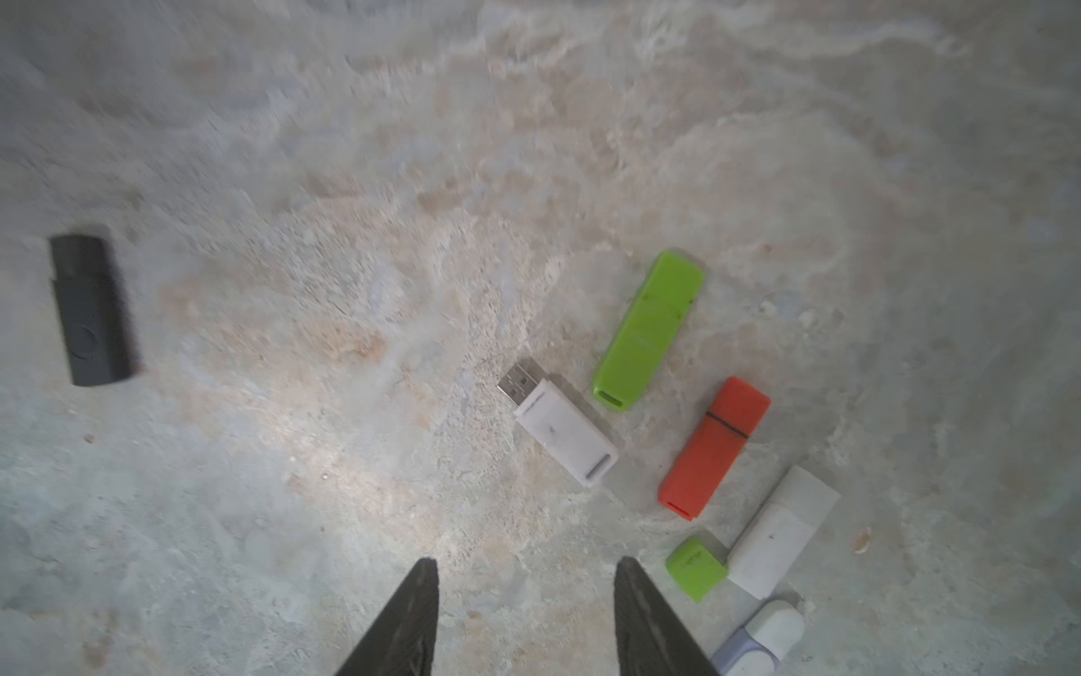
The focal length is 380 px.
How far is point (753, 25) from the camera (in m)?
0.142
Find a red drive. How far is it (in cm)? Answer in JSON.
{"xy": [713, 447], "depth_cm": 15.2}
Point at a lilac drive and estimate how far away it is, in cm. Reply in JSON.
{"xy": [760, 638], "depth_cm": 16.0}
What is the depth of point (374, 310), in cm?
15.5
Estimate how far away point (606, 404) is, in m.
0.155
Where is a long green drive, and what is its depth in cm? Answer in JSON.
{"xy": [647, 330], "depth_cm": 14.5}
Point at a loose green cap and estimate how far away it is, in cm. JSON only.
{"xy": [697, 569], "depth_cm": 15.6}
